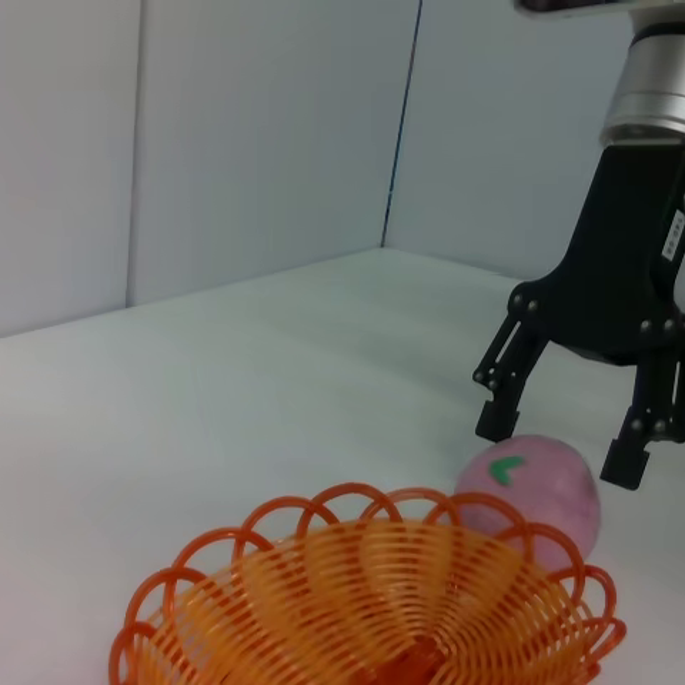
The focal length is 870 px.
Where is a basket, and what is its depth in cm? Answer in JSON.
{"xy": [383, 598], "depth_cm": 32.4}
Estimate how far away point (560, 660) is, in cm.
29.7
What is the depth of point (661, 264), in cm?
36.2
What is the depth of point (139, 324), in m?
0.599
